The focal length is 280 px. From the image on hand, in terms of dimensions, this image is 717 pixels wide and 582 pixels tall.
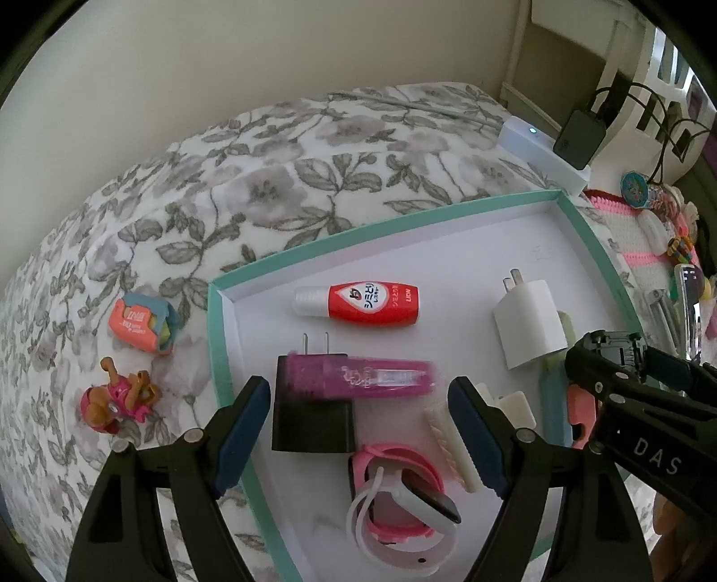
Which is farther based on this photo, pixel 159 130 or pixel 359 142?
pixel 159 130

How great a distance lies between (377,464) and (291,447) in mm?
44

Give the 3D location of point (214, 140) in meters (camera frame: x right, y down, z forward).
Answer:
(-0.183, -0.215, 0.270)

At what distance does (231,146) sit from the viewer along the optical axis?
0.851 feet

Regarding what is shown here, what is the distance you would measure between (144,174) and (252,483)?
15.63 inches

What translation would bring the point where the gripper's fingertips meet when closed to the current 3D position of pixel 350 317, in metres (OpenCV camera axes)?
(-0.004, -0.030, 0.025)

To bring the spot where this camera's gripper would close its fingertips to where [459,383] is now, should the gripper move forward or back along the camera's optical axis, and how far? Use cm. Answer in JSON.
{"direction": "back", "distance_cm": 3.3}

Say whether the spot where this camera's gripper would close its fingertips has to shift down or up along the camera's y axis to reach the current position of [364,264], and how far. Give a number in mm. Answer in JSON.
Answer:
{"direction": "up", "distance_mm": 64}

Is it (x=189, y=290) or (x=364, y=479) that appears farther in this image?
(x=189, y=290)

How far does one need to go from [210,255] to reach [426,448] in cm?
20.9

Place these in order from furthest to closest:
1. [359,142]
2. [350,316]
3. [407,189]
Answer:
[359,142] → [407,189] → [350,316]

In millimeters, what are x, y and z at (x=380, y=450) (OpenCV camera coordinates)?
(11, 72, 126)

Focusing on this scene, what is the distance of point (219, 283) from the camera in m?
0.158

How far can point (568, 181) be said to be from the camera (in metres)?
0.212

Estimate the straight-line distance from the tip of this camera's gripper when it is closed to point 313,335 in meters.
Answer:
0.050

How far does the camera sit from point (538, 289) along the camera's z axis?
0.128 metres

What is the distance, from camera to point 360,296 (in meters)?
0.155

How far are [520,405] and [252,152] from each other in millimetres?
323

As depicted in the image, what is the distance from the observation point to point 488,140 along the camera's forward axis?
9.72 inches

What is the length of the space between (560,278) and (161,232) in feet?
1.184

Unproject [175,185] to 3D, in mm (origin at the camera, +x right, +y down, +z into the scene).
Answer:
(-208, -140, 242)

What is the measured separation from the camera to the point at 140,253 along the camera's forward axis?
20.8 cm

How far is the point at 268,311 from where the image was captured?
0.576 ft

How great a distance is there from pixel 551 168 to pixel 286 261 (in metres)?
0.289

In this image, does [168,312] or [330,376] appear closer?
[330,376]

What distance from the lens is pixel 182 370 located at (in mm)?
165

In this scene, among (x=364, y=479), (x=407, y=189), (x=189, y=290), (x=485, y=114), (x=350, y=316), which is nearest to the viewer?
(x=364, y=479)
